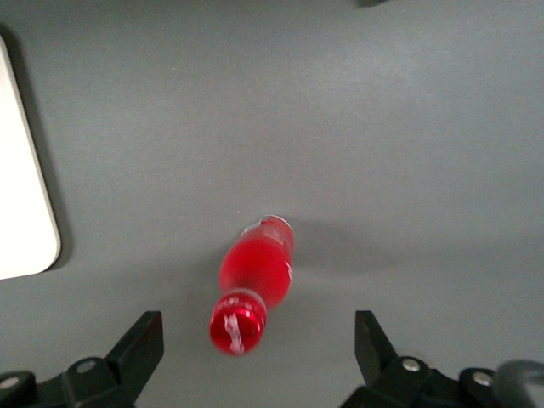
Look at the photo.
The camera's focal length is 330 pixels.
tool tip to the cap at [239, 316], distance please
The cap at [239, 316] is 0.016 metres away.
